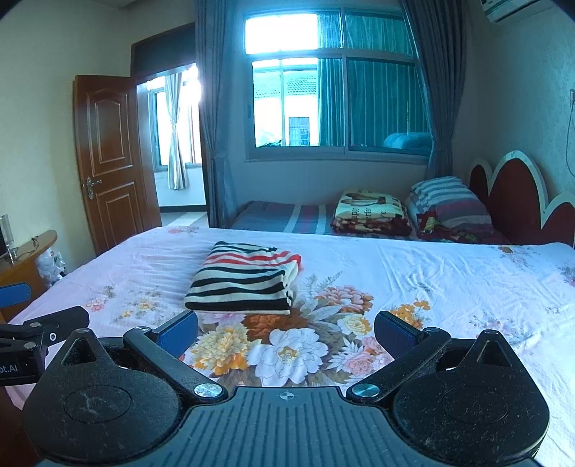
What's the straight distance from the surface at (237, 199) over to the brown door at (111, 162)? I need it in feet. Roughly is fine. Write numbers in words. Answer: Four feet.
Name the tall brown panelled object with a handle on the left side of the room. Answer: a door
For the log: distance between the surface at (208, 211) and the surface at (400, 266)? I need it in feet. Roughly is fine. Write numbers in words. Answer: Six feet.
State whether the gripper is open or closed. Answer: open
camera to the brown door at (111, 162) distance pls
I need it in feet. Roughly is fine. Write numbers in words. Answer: Six feet.
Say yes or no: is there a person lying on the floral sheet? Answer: no
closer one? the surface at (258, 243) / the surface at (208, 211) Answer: The surface at (258, 243).
